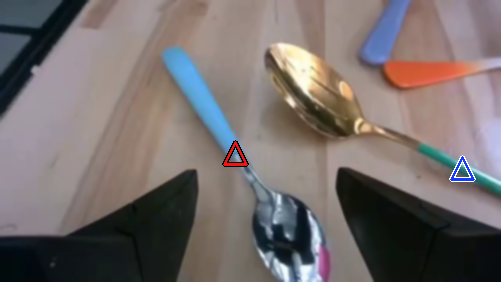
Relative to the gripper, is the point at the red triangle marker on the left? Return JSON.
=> {"result": true}
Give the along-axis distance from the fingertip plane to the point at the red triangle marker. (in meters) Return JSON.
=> {"result_m": 0.023}
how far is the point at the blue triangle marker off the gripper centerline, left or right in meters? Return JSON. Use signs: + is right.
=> {"right_m": 0.094}
